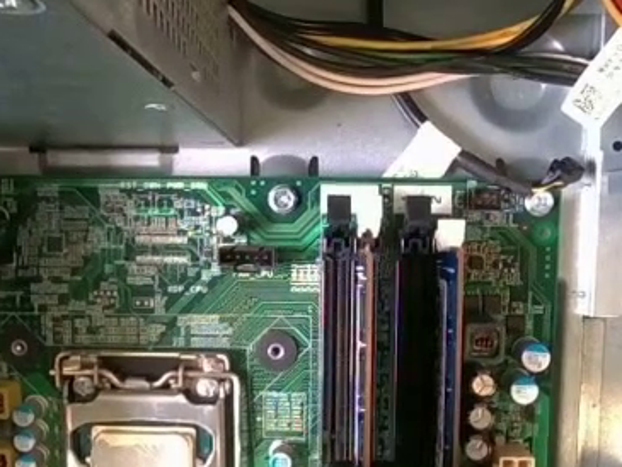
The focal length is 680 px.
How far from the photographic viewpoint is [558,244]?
0.629 ft

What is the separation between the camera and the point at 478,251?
192 millimetres

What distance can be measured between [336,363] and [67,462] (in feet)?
0.282

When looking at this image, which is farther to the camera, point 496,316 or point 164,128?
point 496,316

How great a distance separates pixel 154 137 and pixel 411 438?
10.5cm

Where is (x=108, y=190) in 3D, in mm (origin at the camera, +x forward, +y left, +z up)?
(192, 57, 12)

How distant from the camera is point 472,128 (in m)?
0.199

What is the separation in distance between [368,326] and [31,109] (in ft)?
0.294

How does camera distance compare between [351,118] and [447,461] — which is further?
[351,118]

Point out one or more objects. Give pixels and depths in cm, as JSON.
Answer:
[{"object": "processor socket", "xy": [140, 452], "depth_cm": 18.9}]

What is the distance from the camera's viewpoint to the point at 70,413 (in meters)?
0.189

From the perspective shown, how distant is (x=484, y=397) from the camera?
7.23 inches

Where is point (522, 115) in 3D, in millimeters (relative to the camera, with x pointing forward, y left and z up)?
(200, -62, 34)

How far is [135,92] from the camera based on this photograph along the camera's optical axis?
110mm

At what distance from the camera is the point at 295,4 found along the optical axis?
0.197m

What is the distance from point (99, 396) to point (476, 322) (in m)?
0.109

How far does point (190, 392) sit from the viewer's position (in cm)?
19.1
